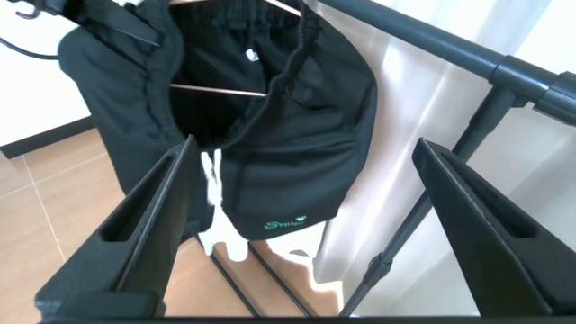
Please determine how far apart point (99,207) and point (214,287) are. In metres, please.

About 0.72 meters

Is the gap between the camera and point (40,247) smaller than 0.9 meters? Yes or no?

No

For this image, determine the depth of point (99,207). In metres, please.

About 1.41 meters

